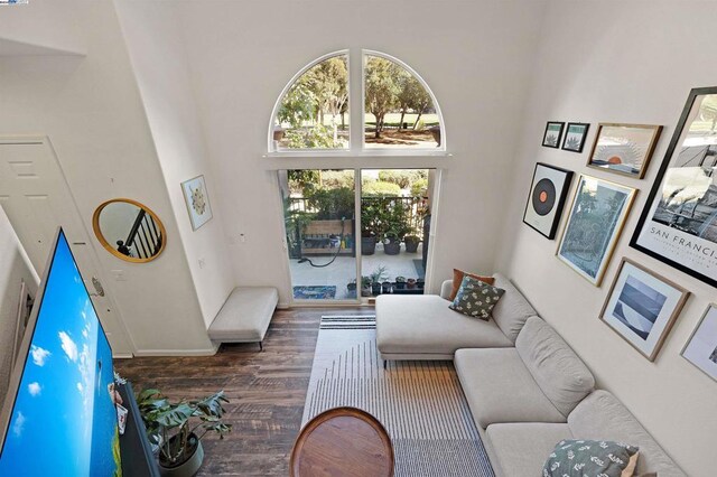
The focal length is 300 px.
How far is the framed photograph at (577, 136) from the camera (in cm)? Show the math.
Edges: (578, 122), (572, 152)
Actual span ≈ 25.1 cm
Apparent span = √((578 − 572)² + (152 − 122)²) = 31 px
Distance from the camera = focal length × actual span ÷ apparent span = 300 × 25.1 ÷ 31 = 242.9 cm
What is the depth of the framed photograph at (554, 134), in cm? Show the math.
Edges: (556, 121), (550, 148)
Actual span ≈ 25.1 cm
Apparent span = √((556 − 550)² + (148 − 121)²) = 28 px
Distance from the camera = focal length × actual span ÷ apparent span = 300 × 25.1 ÷ 28 = 268.9 cm
